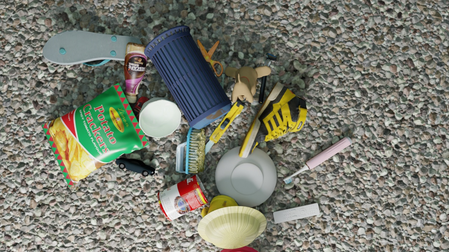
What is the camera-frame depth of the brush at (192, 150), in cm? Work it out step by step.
Edge pixels: (191, 127), (189, 173)
Real size across the line of sight ≈ 13.0 cm
Apparent size = sqrt((191 - 189)^2 + (173 - 127)^2) = 46 px
Focal length ≈ 320 px
Distance = focal length * real size / apparent size = 320 * 13.0 / 46 = 90.4 cm
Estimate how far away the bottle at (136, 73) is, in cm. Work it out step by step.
Edge pixels: (137, 44), (130, 103)
Real size across the line of sight ≈ 16.8 cm
Apparent size = sqrt((137 - 130)^2 + (103 - 44)^2) = 59 px
Distance = focal length * real size / apparent size = 320 * 16.8 / 59 = 91.1 cm
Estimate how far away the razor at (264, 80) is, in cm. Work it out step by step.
Edge pixels: (272, 54), (262, 103)
Real size across the line of sight ≈ 14.4 cm
Apparent size = sqrt((272 - 262)^2 + (103 - 54)^2) = 50 px
Distance = focal length * real size / apparent size = 320 * 14.4 / 50 = 92.2 cm
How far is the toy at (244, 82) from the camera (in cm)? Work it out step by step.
Edge pixels: (224, 72), (271, 72)
Real size across the line of sight ≈ 12.7 cm
Apparent size = 271 - 224 = 47 px
Distance = focal length * real size / apparent size = 320 * 12.7 / 47 = 86.5 cm
